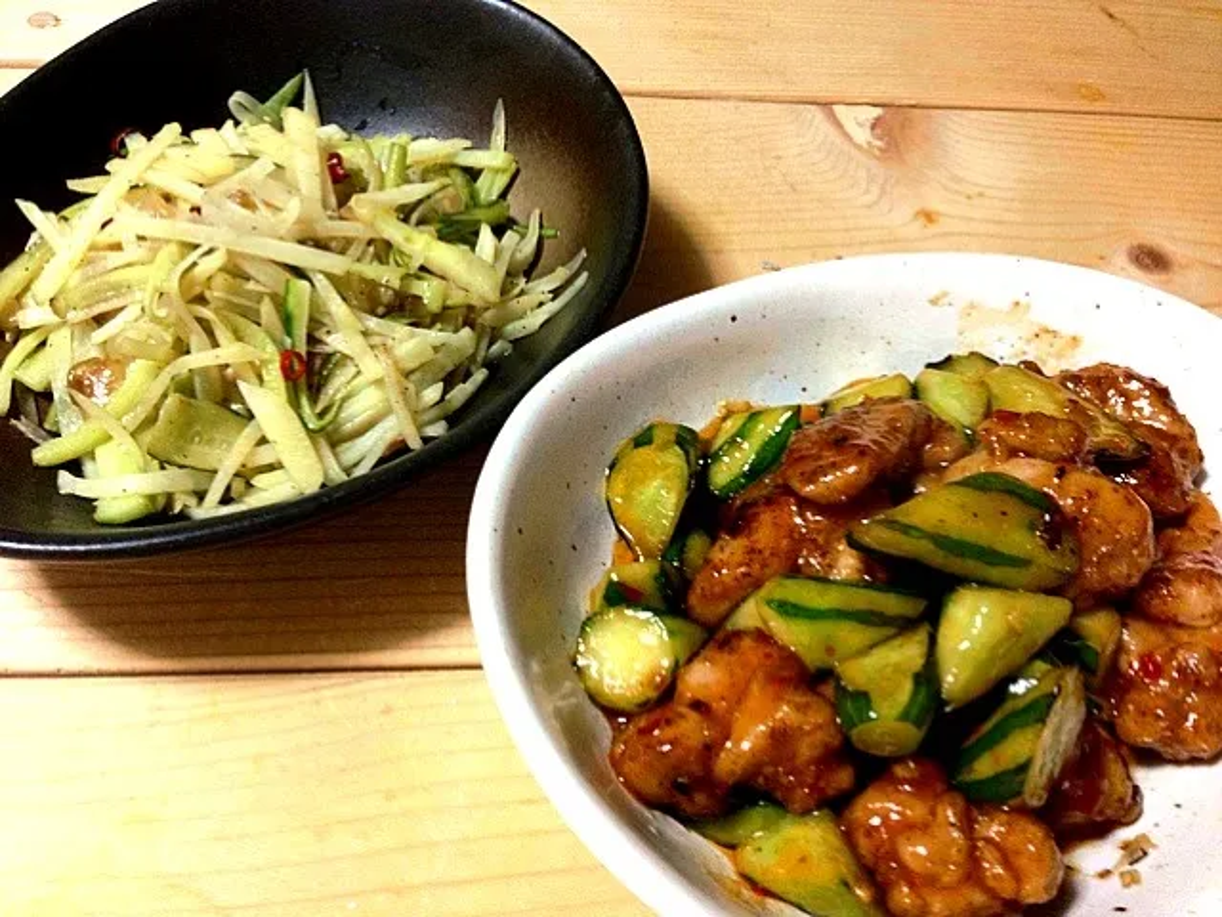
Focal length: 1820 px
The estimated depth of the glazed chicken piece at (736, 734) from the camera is 0.363 m.
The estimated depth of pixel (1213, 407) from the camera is 0.440 m.
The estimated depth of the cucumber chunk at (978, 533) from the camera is 0.364 m.
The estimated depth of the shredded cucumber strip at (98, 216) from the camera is 0.489 m.
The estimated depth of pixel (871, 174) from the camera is 0.572 m.
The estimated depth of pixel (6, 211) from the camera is 0.501 m.
